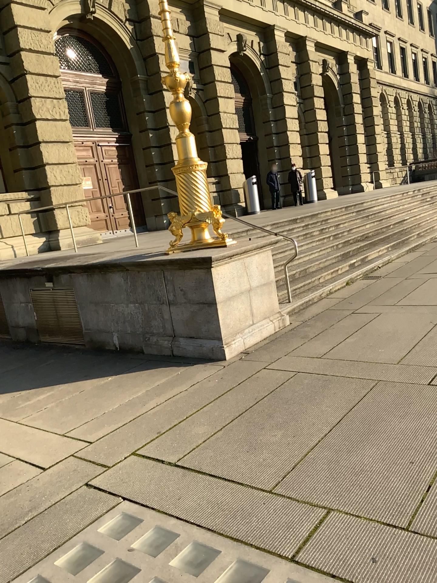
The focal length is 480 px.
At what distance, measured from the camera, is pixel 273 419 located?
3523 millimetres

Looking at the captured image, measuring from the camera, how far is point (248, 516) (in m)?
2.46

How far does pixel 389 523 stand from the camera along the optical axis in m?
2.22

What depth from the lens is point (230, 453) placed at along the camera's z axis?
312 cm

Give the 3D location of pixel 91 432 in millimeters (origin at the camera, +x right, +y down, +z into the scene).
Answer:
(-981, 1144, 3758)

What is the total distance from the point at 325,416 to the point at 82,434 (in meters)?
1.85

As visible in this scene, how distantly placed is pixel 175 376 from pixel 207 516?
2310 millimetres

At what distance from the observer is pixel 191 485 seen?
9.29 feet

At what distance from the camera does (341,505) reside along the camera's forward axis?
7.92 ft

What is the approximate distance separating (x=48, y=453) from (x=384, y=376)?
2.69m

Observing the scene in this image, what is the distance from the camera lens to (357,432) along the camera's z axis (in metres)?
3.10

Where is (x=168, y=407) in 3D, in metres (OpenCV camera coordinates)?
(-0.41, 1.02, 4.05)

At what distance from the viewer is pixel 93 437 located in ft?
12.0

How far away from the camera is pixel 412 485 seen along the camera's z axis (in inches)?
97.4

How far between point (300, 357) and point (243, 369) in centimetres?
57

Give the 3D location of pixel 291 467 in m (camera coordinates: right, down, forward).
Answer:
(0.43, 1.07, 2.84)
